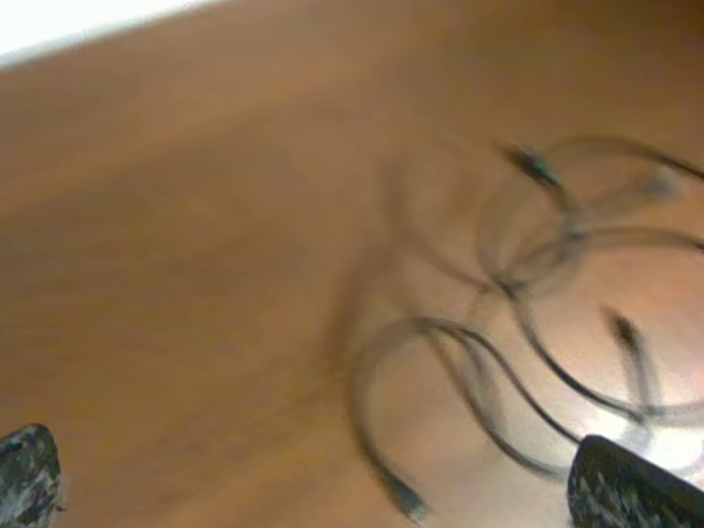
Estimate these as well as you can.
What's the camera depth reading for the point at 614,77? Around 65.6 cm
So which is further, the point at 7,81 or the point at 639,64? The point at 639,64
From the camera, how far is the point at 192,218? Around 47.1 cm
Are the camera and the point at 457,430 separated by more than 70 cm? No
